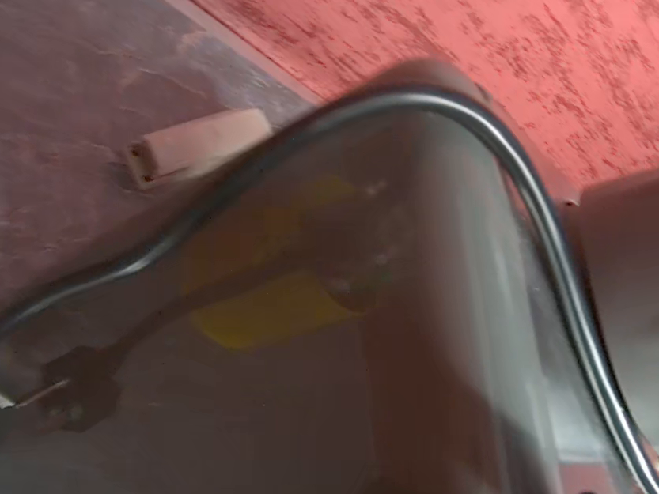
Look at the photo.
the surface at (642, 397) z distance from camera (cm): 12.4
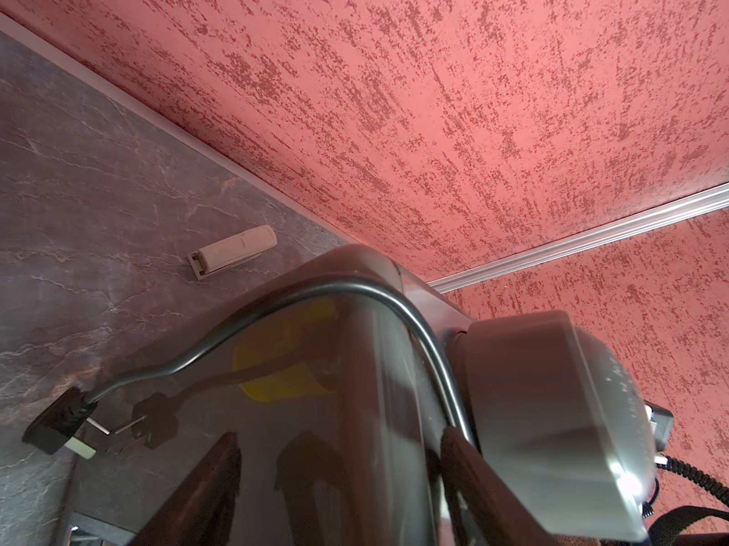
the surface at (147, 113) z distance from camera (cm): 34.1
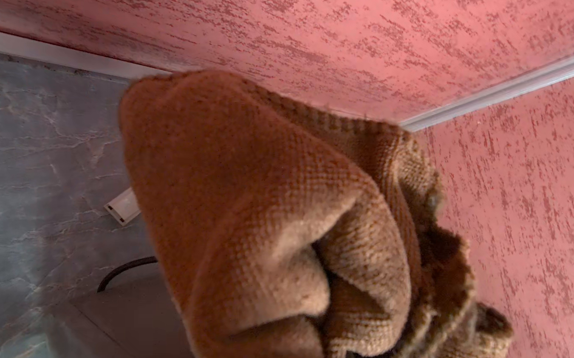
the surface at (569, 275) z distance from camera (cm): 57.5
